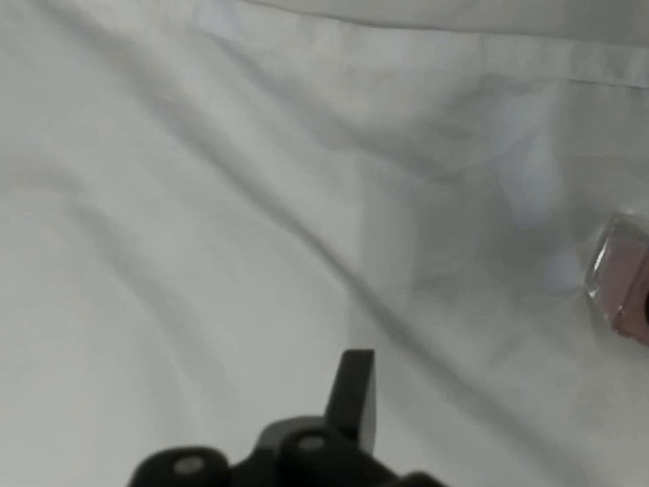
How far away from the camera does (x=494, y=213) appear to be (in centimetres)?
21.0

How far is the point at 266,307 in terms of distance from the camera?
231mm

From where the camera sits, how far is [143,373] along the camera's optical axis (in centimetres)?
24.5

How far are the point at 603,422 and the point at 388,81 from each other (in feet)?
0.430

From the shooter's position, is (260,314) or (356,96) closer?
(356,96)

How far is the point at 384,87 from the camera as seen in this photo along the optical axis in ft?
0.686

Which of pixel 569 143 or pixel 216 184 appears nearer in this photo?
pixel 569 143

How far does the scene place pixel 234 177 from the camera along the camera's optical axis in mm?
224

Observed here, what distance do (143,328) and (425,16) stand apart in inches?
5.37

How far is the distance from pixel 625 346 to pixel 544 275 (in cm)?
3.6

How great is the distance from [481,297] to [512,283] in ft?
0.036

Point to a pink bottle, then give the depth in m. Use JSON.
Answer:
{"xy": [635, 299], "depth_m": 0.167}

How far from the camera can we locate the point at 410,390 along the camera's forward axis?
0.744 ft

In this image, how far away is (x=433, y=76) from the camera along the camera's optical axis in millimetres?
206

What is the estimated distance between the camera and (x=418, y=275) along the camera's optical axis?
0.219 metres

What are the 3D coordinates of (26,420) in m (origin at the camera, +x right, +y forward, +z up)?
(-0.103, 0.257, -0.062)

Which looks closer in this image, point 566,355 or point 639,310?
point 639,310

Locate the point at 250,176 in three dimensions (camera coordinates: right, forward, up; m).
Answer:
(-0.022, 0.223, 0.021)
